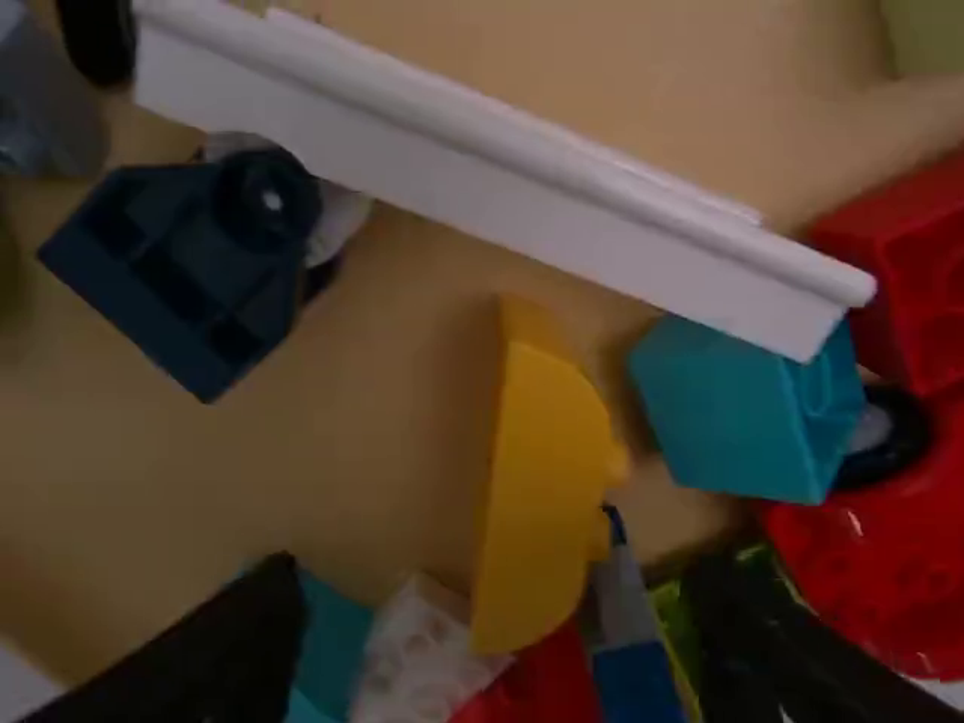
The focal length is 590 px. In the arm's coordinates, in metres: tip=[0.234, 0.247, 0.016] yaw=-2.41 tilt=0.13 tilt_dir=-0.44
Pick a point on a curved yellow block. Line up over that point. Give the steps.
Curved yellow block: at (541, 488)
Where the gripper would land: (500, 540)
Offset right in the picture ≈ 0.007 m
Offset up in the picture ≈ 0.010 m
Picture right, in the arm's axes = (cos(yaw), sin(yaw)) = (cos(-2.41), sin(-2.41)) = (-0.744, -0.668)
Picture up, in the arm's axes = (-sin(yaw), cos(yaw)) = (0.668, -0.744)
Move = offset right × picture right + offset up × picture up = 0.007 × (-0.744, -0.668) + 0.010 × (0.668, -0.744) = (0.001, -0.012) m
Target = tip + move = (0.234, 0.247) + (0.001, -0.012) = (0.235, 0.235) m
Distance to move = √(0.001² + (-0.012)²) = 0.012 m
Lined up to begin with (within 0.02 m)? 0.012 < 0.02, so yes
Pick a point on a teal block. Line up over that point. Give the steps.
Teal block: at (731, 404)
Where the gripper would land: (500, 540)
Offset right in the picture ≈ 0.041 m
Offset up in the picture ≈ 0.022 m
Picture right, in the arm's axes = (cos(yaw), sin(yaw)) = (cos(-2.41), sin(-2.41)) = (-0.744, -0.668)
Picture up, in the arm's axes = (-sin(yaw), cos(yaw)) = (0.668, -0.744)
Move = offset right × picture right + offset up × picture up = 0.041 × (-0.744, -0.668) + 0.022 × (0.668, -0.744) = (-0.016, -0.044) m
Target = tip + move = (0.234, 0.247) + (-0.016, -0.044) = (0.218, 0.203) m
Distance to move = √((-0.016)² + (-0.044)²) = 0.047 m
Lined up to begin with (within 0.02 m)? 0.047 ≥ 0.02, so no
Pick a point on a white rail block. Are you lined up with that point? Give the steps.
White rail block: at (482, 169)
Where the gripper would land: (500, 540)
Offset right in the picture ≈ -0.002 m
Offset up in the picture ≈ 0.062 m
Picture right, in the arm's axes = (cos(yaw), sin(yaw)) = (cos(-2.41), sin(-2.41)) = (-0.744, -0.668)
Picture up, in the arm's axes = (-sin(yaw), cos(yaw)) = (0.668, -0.744)
Move = offset right × picture right + offset up × picture up = -0.002 × (-0.744, -0.668) + 0.062 × (0.668, -0.744) = (0.043, -0.045) m
Target = tip + move = (0.234, 0.247) + (0.043, -0.045) = (0.277, 0.202) m
Distance to move = √(0.043² + (-0.045)²) = 0.062 m
Lined up (within 0.02 m)? 0.062 ≥ 0.02, so no
